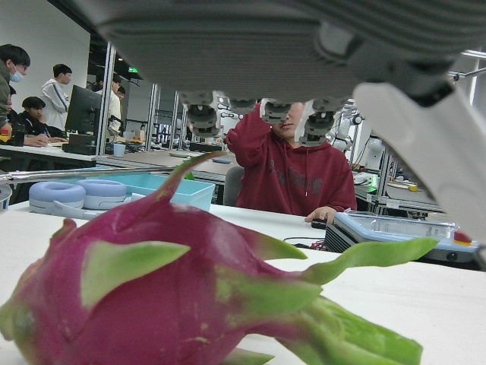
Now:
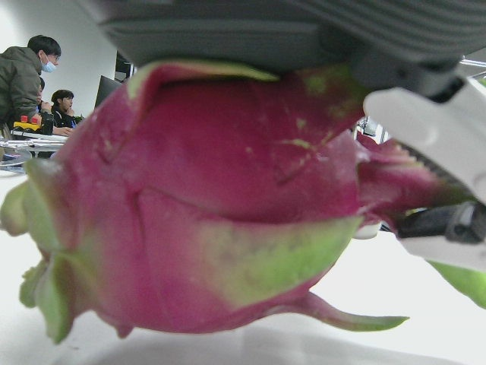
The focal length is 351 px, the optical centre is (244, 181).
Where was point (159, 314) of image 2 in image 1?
out of view
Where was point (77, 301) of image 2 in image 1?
out of view
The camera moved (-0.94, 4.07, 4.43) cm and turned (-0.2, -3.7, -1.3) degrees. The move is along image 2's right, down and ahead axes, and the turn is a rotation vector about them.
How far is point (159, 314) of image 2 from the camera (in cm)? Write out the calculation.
Same point in image 1: out of view, so can't triangulate
Estimated depth ≈ 9.5 cm
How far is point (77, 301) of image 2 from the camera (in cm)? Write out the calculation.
Same point in image 1: out of view, so can't triangulate
Estimated depth ≈ 9.7 cm
